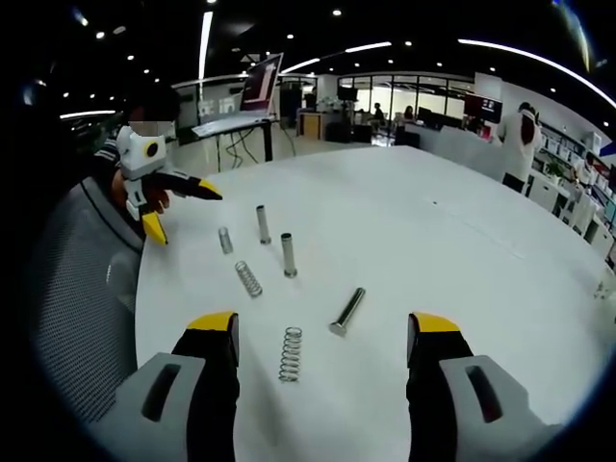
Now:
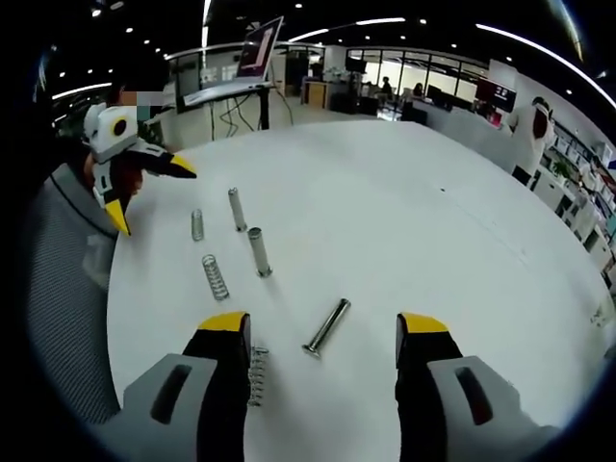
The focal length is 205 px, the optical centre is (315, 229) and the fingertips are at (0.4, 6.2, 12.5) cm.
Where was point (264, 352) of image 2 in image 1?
[297, 333]
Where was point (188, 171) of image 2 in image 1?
[215, 194]
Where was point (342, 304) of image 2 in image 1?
[359, 292]
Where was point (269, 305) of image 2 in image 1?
[297, 298]
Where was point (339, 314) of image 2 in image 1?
[358, 299]
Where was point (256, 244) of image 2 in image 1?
[286, 247]
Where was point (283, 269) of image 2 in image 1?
[306, 270]
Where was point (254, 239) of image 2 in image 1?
[285, 241]
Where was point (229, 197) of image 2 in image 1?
[257, 212]
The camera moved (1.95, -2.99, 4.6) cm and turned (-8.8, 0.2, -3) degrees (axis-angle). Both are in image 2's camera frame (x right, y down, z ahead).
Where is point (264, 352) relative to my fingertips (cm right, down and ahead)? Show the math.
Same point in image 1: (297, 333)
Lens distortion: too large to triangulate
Estimated depth ≈ 14.0 cm
Right of the camera ≈ -4.1 cm
Down from the camera ≈ 10.0 cm
Offset = (right, down, depth) - fingertips = (-4.1, 10.0, 14.0) - (0.4, 6.2, 12.5) = (-4.5, 3.8, 1.5) cm
Would closing now pinch that exact spot? no
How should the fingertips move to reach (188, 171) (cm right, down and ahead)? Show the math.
Same point in image 1: (215, 194)
Lens distortion: too large to triangulate
Estimated depth ≈ 24.4 cm
Right of the camera ≈ -18.2 cm
Down from the camera ≈ -8.2 cm
Offset = (right, down, depth) - fingertips = (-18.2, -8.2, 24.4) - (0.4, 6.2, 12.5) = (-18.6, -14.4, 11.9) cm
Would closing now pinch that exact spot? no
